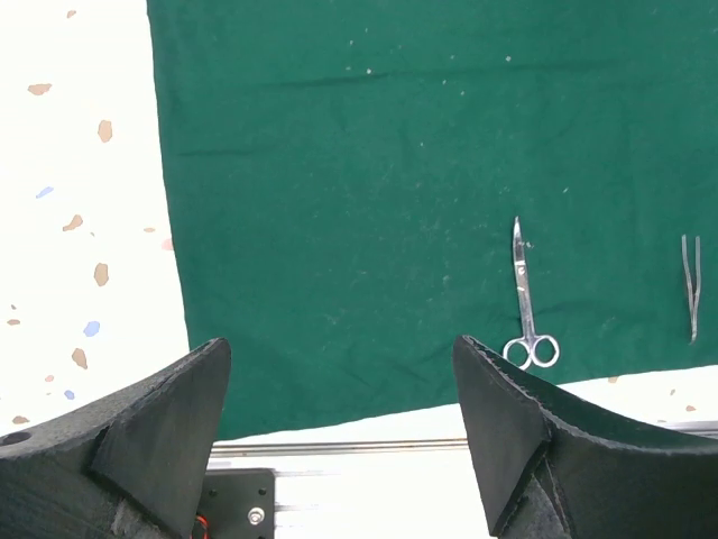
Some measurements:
1. How far ahead of the fingertips, along the approach axis, is the cloth at <357, 148>? Roughly is fine.
About 255 mm.
2. Say whether the arm needs to shift left or right to align with the silver scissors.
Right.
3. If we only count the gripper's forward direction, how far is the thin pointed silver instrument at <693, 292> from the fingertips? Roughly is fine.
About 180 mm.
4. The silver scissors: how far in front of the fingers, along the direction the hand points? Roughly is fine.
About 134 mm.
5. I'm aiming for the thin pointed silver instrument at <693, 292>: left or right from here?
Right.
